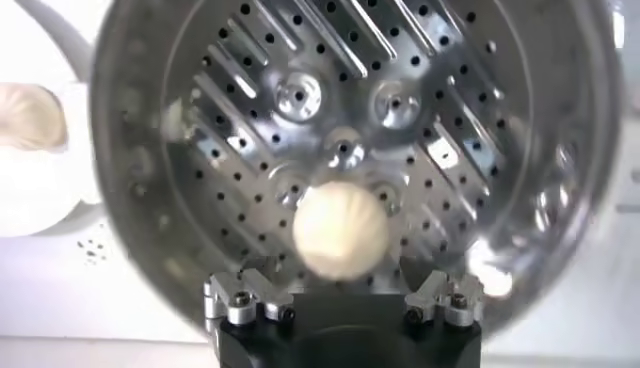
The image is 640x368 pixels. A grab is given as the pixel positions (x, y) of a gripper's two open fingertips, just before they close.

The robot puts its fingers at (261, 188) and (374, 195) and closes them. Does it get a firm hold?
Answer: No

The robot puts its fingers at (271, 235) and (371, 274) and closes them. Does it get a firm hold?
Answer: No

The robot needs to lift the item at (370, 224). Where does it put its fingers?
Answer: [[284, 227], [398, 227]]

